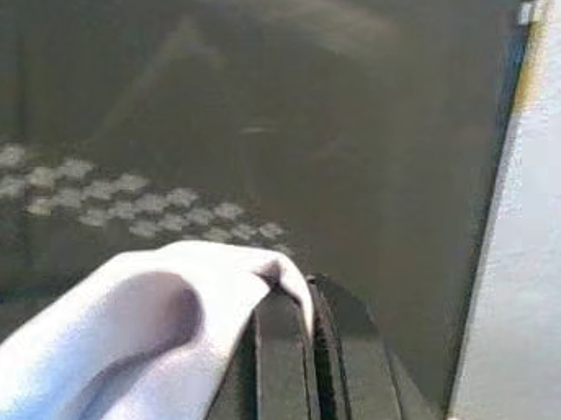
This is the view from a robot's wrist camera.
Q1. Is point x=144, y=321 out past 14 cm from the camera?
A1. nope

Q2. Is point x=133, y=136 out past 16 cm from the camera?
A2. yep

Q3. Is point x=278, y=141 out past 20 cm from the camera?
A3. yep

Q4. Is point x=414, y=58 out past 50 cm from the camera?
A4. nope

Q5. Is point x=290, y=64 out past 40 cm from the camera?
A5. nope

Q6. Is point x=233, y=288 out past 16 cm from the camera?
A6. nope

